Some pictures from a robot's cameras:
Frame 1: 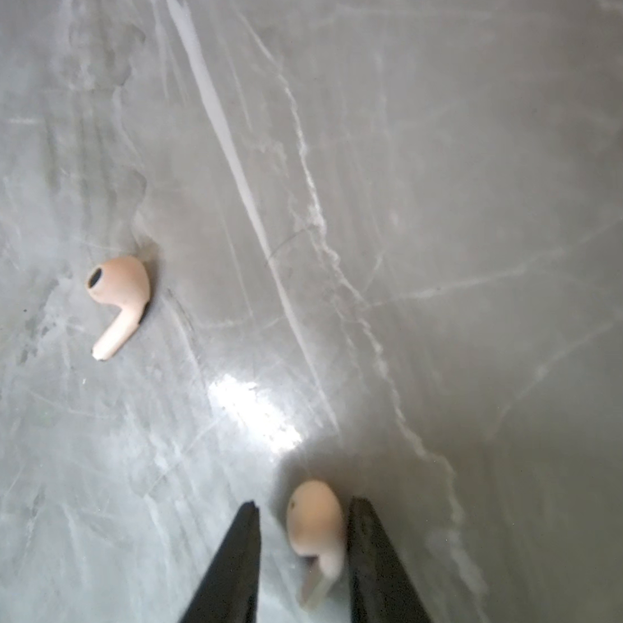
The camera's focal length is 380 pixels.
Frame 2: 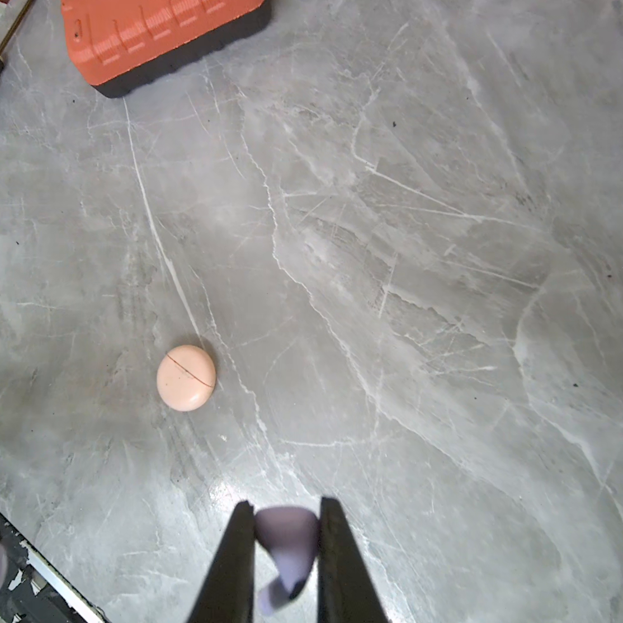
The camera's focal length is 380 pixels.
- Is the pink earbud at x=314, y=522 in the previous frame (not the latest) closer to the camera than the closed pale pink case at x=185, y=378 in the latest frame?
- Yes
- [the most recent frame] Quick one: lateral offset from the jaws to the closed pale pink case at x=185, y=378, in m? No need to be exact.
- Left by 0.08 m
